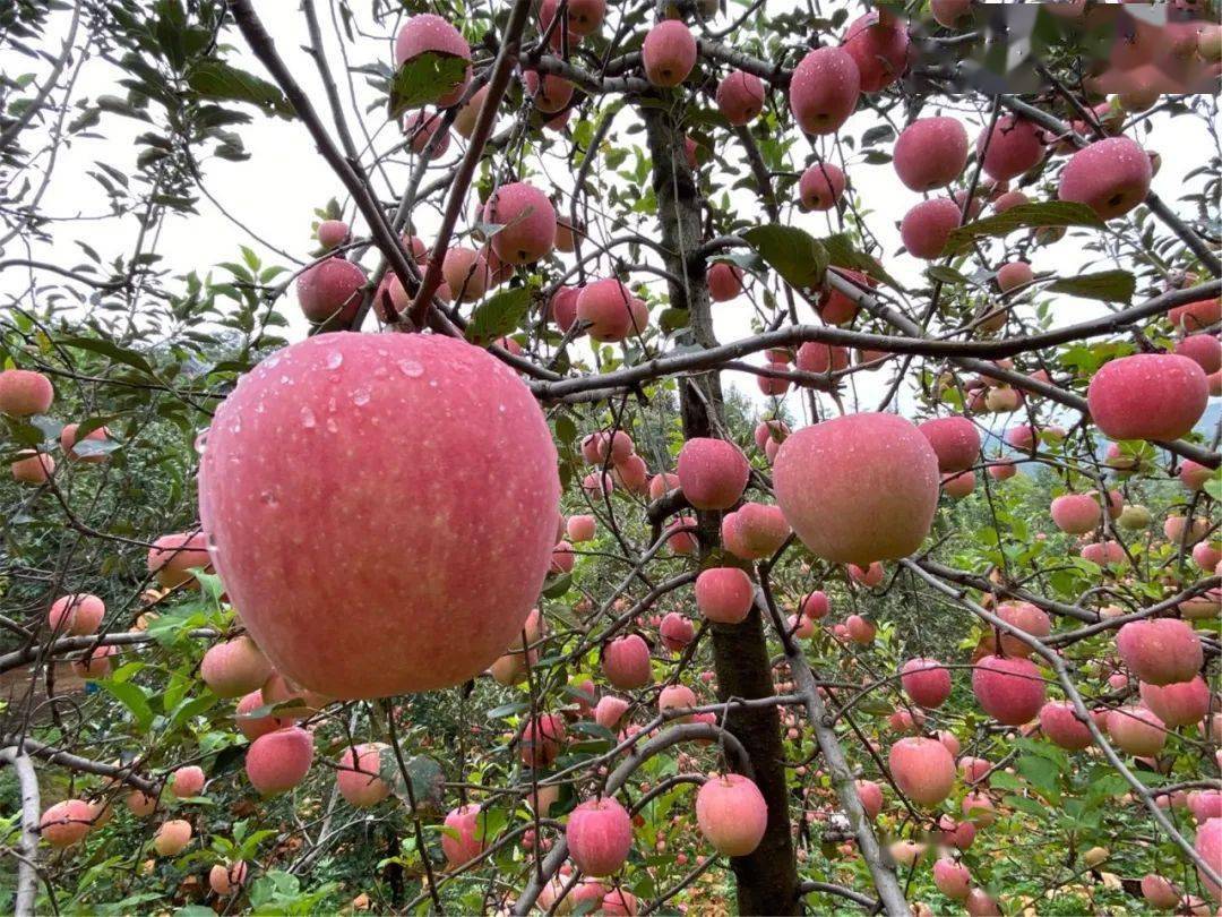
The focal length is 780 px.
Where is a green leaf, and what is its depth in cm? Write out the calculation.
Position in the image: (1023, 222)
Edge pixels: (946, 241), (1093, 211)
Apparent span = sqrt((1093 - 946)**2 + (241 - 211)**2) = 150 px
True span ~ 8.0 cm
Distance = focal length * true span / apparent span = 780 * 8.0 / 150 = 41.6 cm
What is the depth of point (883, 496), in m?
0.578
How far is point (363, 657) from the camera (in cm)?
35.7
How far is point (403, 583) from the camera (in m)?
0.346
